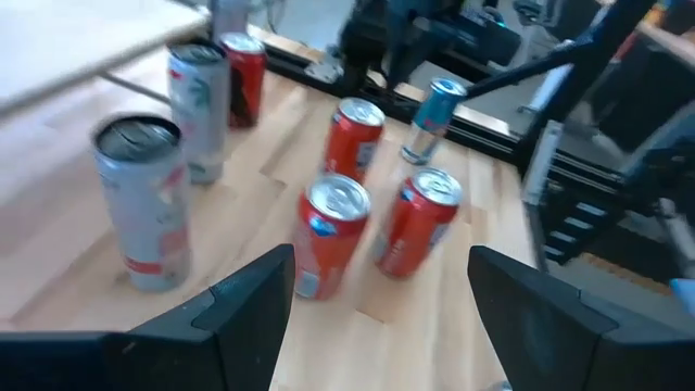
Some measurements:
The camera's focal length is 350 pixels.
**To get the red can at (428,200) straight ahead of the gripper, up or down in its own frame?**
Move the gripper down.

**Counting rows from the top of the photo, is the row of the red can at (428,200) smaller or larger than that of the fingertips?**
The row number is smaller for the red can at (428,200).

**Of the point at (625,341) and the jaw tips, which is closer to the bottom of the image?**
The point at (625,341) is nearer the bottom of the image than the jaw tips.

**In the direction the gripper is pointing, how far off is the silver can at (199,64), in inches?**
10 in from the fingertips.

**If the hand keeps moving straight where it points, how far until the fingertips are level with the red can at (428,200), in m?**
About 0.22 m.

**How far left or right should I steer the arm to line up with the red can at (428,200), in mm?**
From here, 63 mm to the right.

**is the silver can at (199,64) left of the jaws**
Yes

